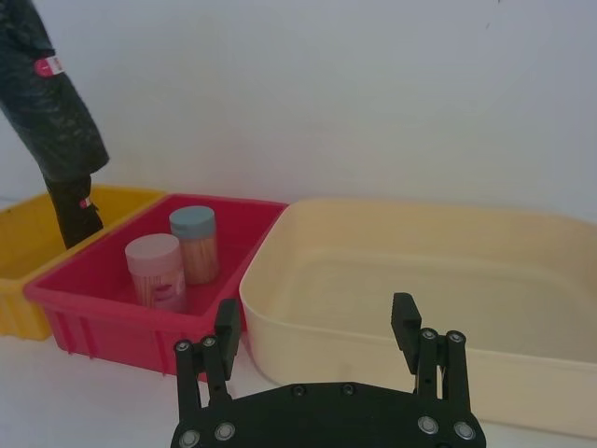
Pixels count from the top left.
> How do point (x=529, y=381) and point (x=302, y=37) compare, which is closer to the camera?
Point (x=529, y=381)
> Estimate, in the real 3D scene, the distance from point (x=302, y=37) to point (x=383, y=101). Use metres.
Approximately 0.126 metres
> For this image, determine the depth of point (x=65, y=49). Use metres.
Approximately 0.512 metres
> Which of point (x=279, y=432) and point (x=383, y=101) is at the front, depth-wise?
Point (x=279, y=432)
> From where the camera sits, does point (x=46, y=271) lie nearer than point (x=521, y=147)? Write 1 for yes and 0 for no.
1
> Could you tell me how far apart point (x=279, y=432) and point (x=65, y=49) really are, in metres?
Approximately 0.607 metres
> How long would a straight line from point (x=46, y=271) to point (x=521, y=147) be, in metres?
Approximately 0.533 metres
